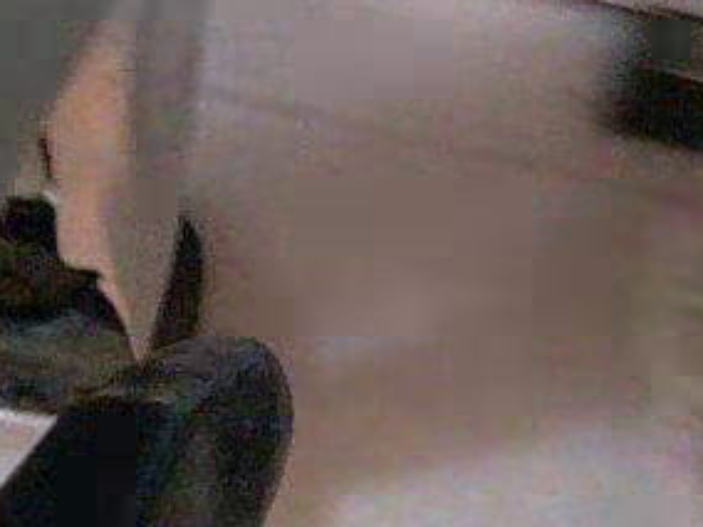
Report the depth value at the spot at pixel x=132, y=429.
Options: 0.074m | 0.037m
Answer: 0.074m
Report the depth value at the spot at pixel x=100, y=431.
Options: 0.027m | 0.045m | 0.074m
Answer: 0.074m
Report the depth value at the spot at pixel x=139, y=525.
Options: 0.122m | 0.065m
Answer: 0.065m
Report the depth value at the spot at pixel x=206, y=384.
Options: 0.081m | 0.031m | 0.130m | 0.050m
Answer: 0.081m
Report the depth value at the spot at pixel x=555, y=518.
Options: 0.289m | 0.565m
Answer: 0.565m
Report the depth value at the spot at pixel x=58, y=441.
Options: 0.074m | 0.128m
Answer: 0.074m
